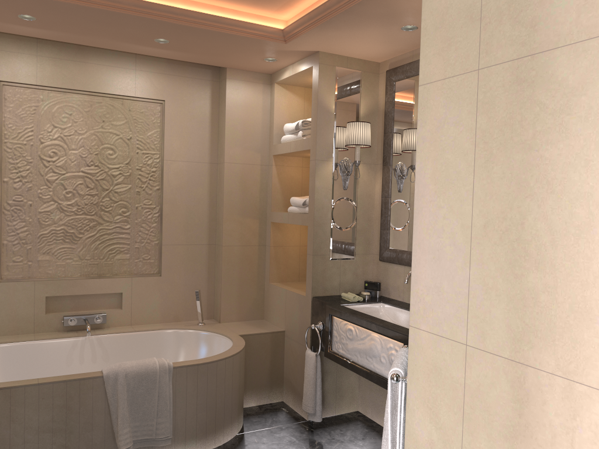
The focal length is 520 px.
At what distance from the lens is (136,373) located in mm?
2804

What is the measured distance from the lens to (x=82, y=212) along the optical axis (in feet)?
12.1

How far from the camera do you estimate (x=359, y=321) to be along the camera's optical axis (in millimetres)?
2924

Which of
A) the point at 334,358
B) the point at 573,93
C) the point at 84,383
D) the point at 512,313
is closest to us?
the point at 573,93

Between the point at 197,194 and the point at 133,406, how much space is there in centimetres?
173

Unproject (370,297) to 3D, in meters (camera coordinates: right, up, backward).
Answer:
(0.47, -0.49, -3.45)

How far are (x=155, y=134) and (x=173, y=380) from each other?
1.86 meters

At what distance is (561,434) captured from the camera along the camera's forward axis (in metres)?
0.99

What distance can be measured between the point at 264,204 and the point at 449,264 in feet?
9.73

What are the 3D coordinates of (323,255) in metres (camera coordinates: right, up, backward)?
(0.16, -0.21, -3.54)

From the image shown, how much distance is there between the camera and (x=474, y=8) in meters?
1.19

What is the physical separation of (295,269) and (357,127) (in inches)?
54.0

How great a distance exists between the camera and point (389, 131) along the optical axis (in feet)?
11.5

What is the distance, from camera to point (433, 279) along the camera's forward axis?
4.28 feet

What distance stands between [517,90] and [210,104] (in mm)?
3243

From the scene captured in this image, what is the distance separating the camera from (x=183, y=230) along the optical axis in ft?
13.1

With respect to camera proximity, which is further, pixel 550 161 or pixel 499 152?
pixel 499 152

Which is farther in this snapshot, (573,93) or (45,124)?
(45,124)

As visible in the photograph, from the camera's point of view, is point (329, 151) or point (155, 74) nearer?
point (329, 151)

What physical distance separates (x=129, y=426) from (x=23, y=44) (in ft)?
8.32

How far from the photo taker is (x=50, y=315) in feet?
11.8

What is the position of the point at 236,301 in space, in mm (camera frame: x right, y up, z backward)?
(-493, -604, -4071)

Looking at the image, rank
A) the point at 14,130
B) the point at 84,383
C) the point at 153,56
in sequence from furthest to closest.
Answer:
1. the point at 153,56
2. the point at 14,130
3. the point at 84,383
